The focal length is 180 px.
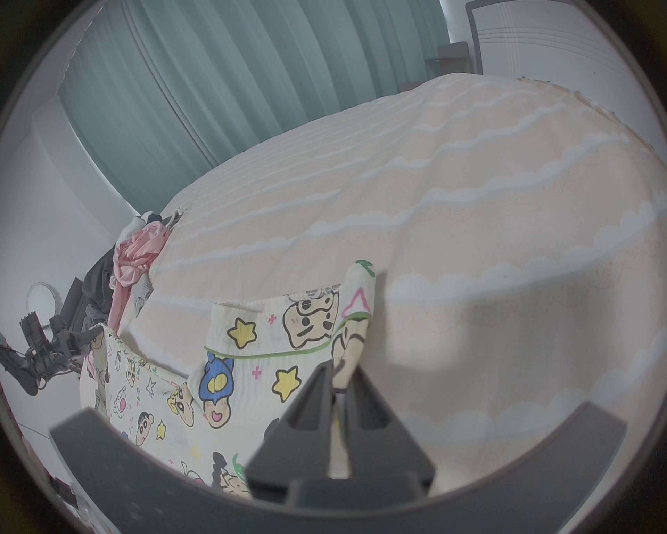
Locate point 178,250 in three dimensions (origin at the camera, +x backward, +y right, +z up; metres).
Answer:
(-0.319, -0.340, 0.037)

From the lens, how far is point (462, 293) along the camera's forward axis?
0.294 ft

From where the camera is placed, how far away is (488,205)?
104 millimetres

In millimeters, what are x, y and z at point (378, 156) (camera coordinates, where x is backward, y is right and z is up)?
(-216, 61, 150)

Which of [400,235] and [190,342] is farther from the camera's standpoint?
[190,342]

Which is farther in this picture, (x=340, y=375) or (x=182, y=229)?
(x=182, y=229)

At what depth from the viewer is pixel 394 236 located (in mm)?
133

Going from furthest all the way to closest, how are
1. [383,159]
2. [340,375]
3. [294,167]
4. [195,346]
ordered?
[294,167] > [383,159] > [195,346] > [340,375]

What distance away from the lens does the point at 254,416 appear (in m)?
0.088

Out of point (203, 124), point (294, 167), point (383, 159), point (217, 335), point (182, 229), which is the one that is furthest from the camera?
point (203, 124)

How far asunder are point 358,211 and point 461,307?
119 mm

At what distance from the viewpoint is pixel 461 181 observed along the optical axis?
4.98 inches

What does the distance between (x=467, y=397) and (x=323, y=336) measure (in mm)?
87

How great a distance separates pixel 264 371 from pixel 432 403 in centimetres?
10.2

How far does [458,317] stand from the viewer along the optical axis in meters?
0.084

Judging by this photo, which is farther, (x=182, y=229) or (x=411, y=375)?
(x=182, y=229)

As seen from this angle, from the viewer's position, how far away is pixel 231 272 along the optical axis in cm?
19.3

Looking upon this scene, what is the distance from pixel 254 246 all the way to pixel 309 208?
8.0 centimetres

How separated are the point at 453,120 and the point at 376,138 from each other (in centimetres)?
13.2

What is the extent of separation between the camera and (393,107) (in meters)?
0.318

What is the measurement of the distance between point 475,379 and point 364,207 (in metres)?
0.155

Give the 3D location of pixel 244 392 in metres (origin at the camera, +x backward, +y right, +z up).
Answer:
(-0.098, -0.060, -0.083)

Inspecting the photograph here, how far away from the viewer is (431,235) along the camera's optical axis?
4.65 inches
